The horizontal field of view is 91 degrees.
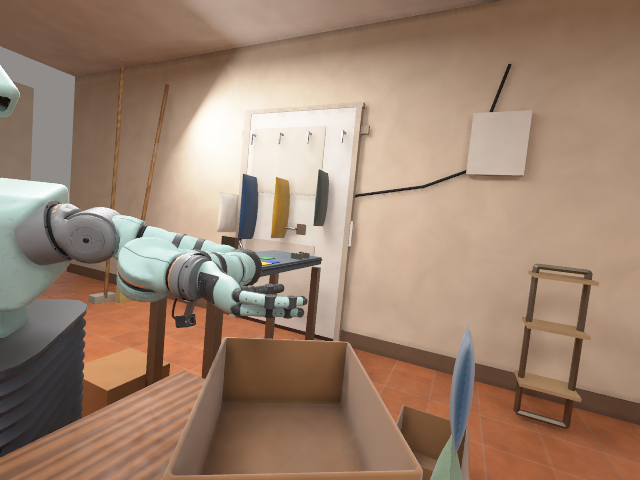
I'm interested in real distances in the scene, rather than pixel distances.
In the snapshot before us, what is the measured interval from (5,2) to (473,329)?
4.999m

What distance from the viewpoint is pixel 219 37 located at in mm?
3107

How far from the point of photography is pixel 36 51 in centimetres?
379.2

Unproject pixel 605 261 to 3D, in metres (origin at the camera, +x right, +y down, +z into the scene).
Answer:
(1.879, 0.141, 2.051)

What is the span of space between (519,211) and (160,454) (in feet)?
8.144

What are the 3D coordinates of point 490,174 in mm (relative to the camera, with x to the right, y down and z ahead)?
(1245, -478, 2274)

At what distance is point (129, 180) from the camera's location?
4.015 meters

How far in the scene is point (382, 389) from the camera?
2115 mm

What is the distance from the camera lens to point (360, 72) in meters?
2.719

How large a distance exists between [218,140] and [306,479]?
3.502 metres

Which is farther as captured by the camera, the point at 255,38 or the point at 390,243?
the point at 255,38

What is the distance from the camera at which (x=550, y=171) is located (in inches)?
85.27

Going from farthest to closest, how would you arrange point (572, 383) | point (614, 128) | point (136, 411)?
point (614, 128), point (572, 383), point (136, 411)

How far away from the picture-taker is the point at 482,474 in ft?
4.741

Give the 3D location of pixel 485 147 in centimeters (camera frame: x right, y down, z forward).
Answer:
(121.4, -67.8, 228.5)

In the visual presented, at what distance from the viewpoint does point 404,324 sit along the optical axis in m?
2.598

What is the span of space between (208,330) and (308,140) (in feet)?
6.577

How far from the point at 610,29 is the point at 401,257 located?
201.7cm

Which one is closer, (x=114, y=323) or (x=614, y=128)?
(x=614, y=128)

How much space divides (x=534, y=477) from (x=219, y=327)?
161.4cm

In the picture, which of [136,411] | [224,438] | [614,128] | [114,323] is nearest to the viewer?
[224,438]

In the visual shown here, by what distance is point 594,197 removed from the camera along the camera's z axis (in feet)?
6.787
